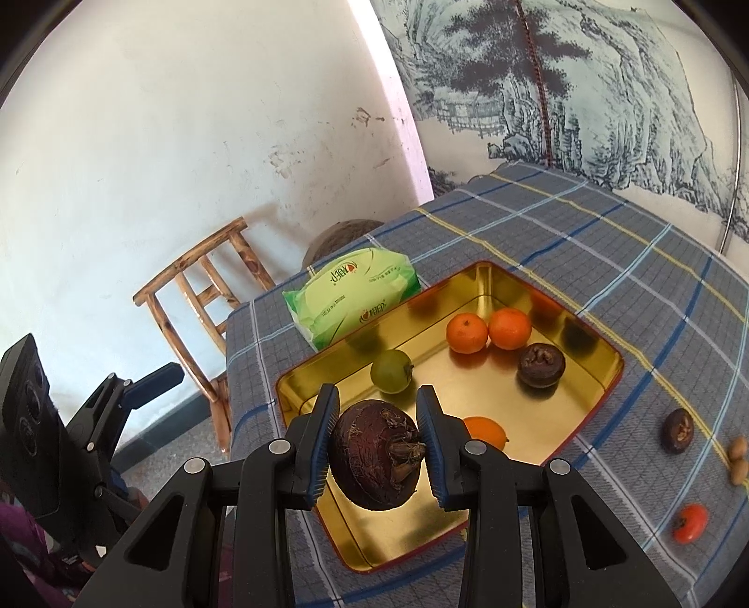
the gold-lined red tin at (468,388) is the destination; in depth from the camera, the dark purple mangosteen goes farther
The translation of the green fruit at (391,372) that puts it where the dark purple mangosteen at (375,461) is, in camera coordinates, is 1.3 centimeters to the left, 0.1 centimeters down and 14.9 centimeters back.
